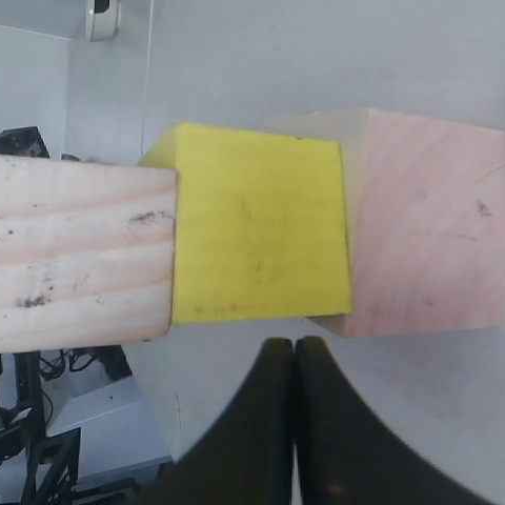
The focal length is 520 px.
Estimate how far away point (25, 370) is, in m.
1.158
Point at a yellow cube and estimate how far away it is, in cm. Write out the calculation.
Location: (262, 244)
Opposite edges: (239, 131), (251, 318)
Size in the image = √((251 − 239)² + (318 − 131)²) = 187 px
Physical size ≈ 5.8 cm
Depth = focal length × physical size / size in the image = 520 × 5.8 / 187 = 16.1 cm
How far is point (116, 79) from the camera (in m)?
1.027
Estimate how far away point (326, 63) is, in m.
0.346
